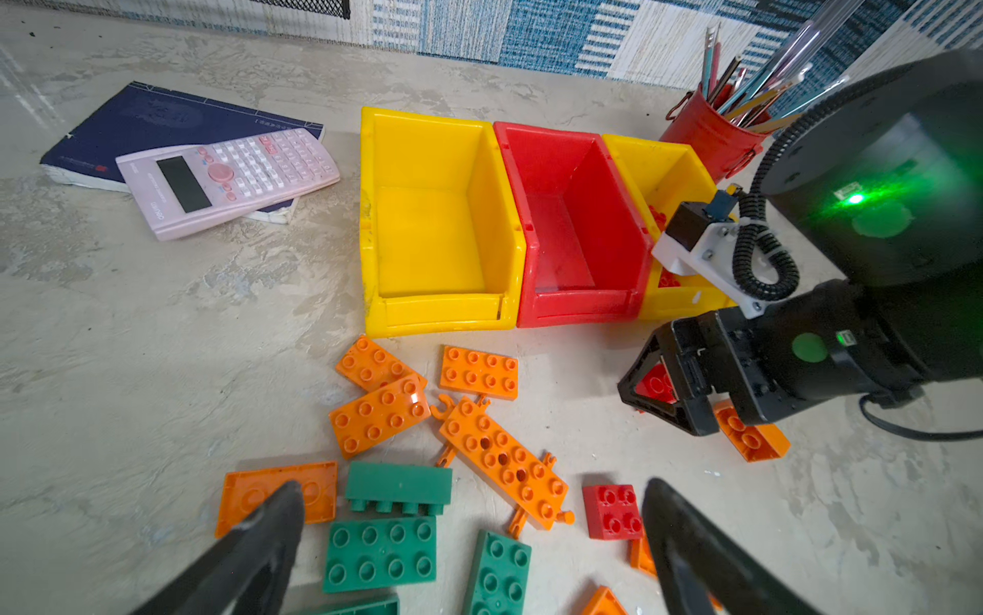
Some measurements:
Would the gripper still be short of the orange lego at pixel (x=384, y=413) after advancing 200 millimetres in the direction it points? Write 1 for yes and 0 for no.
0
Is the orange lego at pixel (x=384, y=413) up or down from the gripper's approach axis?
To aim directly at the orange lego at pixel (x=384, y=413), the end effector must shift, in its own frame, down.
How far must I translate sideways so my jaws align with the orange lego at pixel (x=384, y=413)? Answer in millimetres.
Roughly 60 millimetres left for the orange lego at pixel (x=384, y=413).
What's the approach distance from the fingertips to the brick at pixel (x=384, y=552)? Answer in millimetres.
57 millimetres from the fingertips.
